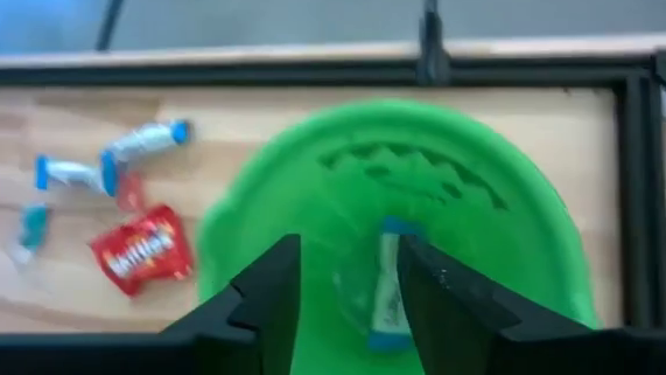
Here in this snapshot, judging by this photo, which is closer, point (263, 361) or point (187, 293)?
point (263, 361)

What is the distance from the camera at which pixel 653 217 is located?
0.820 feet

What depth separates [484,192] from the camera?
195mm

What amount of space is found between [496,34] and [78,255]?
1.240 metres

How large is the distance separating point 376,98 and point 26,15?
2.163 m

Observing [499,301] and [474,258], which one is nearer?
[499,301]

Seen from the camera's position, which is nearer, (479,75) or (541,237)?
(541,237)

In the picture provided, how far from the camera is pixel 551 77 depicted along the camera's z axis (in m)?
0.286

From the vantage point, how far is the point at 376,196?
10.64 inches

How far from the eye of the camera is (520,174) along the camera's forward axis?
0.534ft

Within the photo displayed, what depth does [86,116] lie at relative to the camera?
0.396 meters

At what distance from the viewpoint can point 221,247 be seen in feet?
0.605

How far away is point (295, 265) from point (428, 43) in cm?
25.6

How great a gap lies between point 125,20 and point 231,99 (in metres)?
1.567

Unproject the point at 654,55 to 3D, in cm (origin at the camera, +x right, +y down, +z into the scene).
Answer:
(22.2, -9.1, 26.7)

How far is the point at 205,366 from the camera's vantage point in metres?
0.040

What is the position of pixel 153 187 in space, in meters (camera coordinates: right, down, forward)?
(-0.171, 0.000, 0.357)
